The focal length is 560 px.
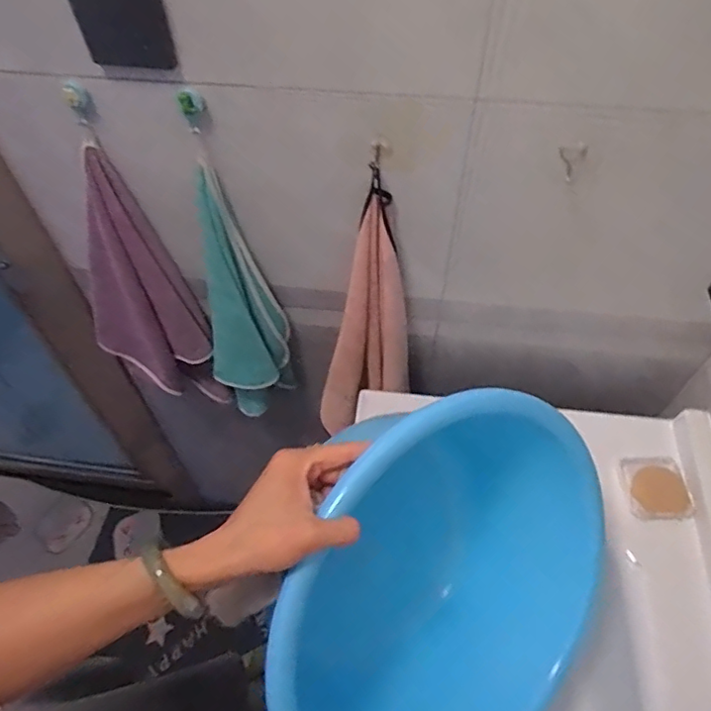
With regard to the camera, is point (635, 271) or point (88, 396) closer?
point (635, 271)

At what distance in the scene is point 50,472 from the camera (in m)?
1.68

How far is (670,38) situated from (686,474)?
1.793ft

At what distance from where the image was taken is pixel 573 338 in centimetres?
81.9

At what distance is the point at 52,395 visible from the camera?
1.55 metres

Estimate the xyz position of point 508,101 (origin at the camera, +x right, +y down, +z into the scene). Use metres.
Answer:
(0.156, -0.260, 0.577)

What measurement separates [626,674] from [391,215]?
25.23 inches

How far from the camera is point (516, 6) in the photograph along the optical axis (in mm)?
497

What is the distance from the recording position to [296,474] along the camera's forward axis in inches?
16.06

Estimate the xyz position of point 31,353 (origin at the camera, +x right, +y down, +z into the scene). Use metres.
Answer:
(-0.826, -0.006, 1.439)

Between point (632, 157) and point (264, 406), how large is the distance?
2.275ft

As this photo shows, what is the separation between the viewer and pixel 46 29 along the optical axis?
2.416 ft

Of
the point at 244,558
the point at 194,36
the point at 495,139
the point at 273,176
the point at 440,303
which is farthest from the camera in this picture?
the point at 440,303

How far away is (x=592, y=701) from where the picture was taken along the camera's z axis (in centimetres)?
71.4

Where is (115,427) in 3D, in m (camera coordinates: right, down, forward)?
(-0.682, 0.204, 1.603)

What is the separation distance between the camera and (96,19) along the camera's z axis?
523 mm

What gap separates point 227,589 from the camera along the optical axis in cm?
46.2

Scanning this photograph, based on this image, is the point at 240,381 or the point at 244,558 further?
the point at 240,381

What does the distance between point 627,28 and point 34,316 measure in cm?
131.1

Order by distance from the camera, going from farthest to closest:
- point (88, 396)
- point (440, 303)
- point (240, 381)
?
point (88, 396), point (240, 381), point (440, 303)

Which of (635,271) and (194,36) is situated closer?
(194,36)

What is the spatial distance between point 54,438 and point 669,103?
1.67 m

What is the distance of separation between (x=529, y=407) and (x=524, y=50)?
13.28 inches
